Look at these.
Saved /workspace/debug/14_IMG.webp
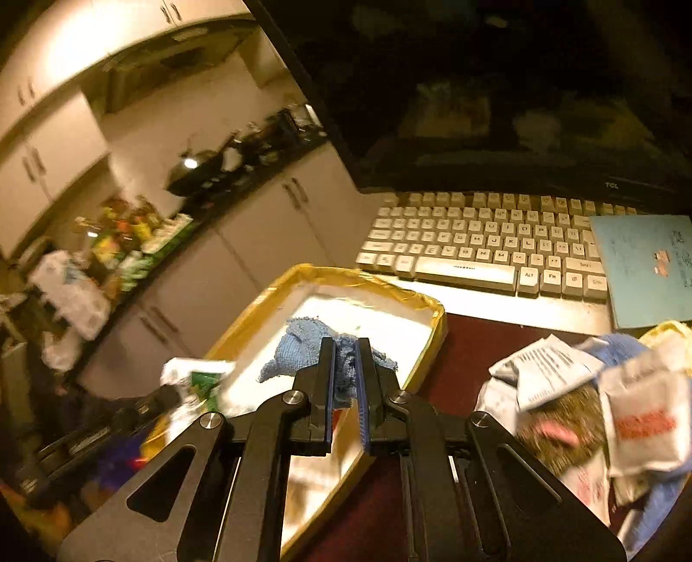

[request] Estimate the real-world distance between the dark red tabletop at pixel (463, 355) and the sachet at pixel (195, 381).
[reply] About 23.3cm apart.
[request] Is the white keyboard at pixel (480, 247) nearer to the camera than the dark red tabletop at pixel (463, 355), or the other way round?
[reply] The dark red tabletop is nearer.
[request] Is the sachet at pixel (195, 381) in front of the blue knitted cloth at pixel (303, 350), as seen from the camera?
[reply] no
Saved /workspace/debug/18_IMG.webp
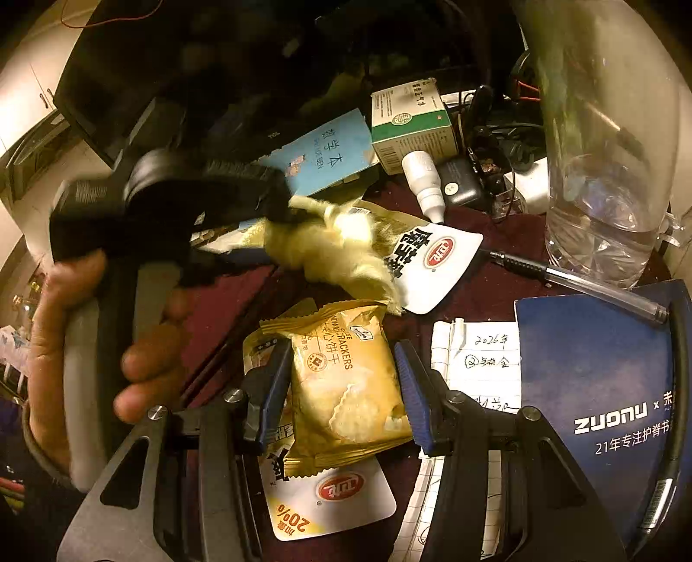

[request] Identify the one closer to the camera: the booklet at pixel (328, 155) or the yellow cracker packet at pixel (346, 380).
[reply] The yellow cracker packet is closest.
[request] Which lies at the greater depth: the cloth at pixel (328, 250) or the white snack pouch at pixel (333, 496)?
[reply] The cloth is farther.
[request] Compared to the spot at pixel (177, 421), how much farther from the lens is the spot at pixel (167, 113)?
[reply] Just about 4.9cm.
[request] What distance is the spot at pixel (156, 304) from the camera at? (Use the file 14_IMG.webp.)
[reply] That's 73.2cm.
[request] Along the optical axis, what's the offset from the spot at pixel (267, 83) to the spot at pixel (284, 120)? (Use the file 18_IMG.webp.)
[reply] The spot at pixel (284, 120) is 4.6cm farther back.
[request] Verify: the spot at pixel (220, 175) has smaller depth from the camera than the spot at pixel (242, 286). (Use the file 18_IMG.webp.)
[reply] yes
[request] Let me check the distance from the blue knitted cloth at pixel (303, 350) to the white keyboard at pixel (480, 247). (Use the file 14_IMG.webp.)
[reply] Just about 20.9cm.
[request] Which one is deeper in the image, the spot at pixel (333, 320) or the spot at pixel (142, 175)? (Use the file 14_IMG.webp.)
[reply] It's the spot at pixel (142, 175).
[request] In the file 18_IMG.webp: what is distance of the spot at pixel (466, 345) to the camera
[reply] 11.7cm, roughly.
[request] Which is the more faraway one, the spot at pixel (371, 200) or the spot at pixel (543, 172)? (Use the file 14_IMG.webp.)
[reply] That's the spot at pixel (371, 200).
